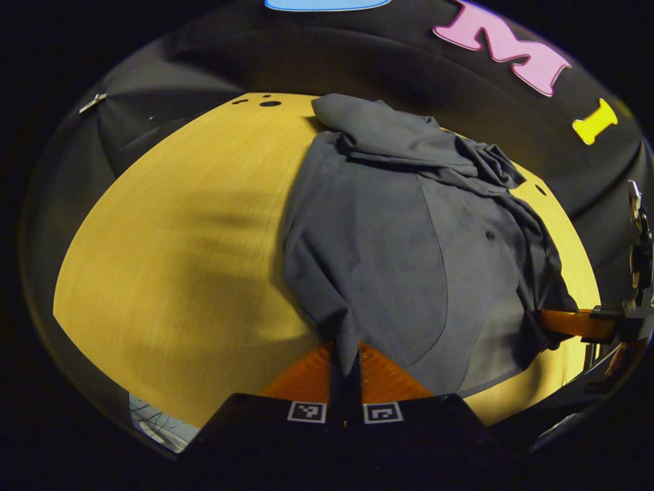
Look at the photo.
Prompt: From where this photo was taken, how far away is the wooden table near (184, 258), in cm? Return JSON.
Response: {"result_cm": 17.6}

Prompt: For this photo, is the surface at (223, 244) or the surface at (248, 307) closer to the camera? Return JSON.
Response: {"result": "surface at (248, 307)"}

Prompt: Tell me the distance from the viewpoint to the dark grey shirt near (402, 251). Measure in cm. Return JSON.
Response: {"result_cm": 20.1}

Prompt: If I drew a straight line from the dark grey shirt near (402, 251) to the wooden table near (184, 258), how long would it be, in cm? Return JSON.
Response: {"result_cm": 21.1}

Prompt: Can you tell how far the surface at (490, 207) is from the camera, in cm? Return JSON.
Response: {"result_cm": 25.5}

